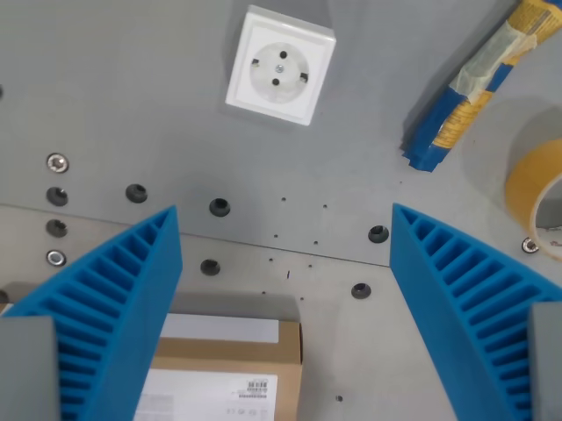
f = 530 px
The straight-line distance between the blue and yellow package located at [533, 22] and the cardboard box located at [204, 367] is thirty-six centimetres.
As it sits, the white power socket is five centimetres tall.
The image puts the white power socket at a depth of thirty-seven centimetres.
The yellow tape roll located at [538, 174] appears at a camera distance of forty-one centimetres.
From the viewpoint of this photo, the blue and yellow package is thirty-six centimetres away.
